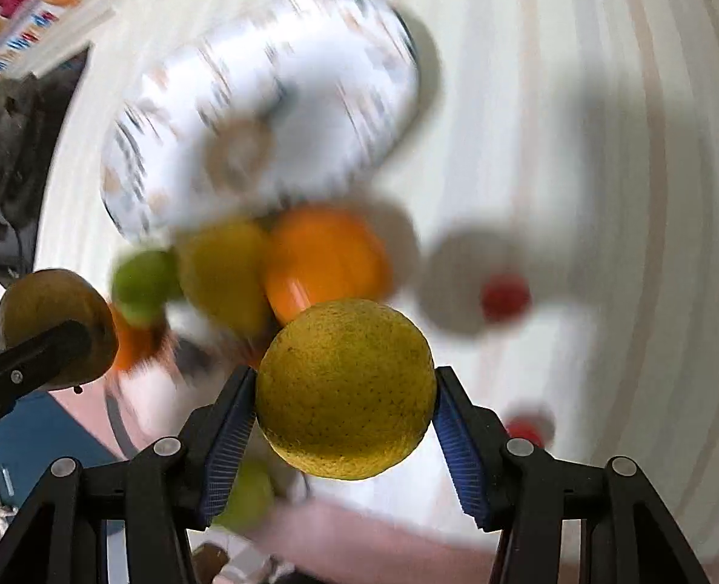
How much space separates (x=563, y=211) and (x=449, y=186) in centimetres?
6.2

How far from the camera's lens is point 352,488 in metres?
0.204

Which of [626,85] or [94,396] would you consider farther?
[94,396]

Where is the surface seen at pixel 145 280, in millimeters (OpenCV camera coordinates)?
(-138, -7, 214)

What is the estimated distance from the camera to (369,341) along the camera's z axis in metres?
0.090

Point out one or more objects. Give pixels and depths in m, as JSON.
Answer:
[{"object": "yellow fruit", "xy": [345, 391], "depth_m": 0.086}]

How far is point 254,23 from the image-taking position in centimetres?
21.3

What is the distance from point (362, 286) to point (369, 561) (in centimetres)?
18.3

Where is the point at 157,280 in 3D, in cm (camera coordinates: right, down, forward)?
(-13.0, -0.6, 21.7)

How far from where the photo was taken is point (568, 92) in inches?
6.52

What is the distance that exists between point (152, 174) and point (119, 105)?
13.9cm

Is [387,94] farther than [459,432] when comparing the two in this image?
Yes

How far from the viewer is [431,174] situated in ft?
0.633

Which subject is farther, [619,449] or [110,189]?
[110,189]

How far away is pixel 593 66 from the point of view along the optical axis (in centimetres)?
15.9

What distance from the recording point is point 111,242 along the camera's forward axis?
0.287m

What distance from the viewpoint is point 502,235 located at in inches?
7.10

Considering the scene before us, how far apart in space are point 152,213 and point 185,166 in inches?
1.71
